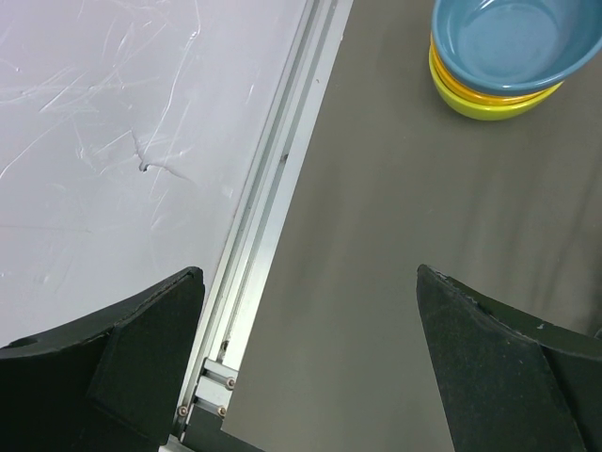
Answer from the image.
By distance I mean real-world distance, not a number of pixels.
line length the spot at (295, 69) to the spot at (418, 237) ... 26.5 cm.
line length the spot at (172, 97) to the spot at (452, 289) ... 30.0 cm.
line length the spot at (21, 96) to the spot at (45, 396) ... 22.3 cm.
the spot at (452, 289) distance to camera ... 11.2 cm.
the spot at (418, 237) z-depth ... 34.2 cm.
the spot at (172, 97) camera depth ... 32.5 cm.
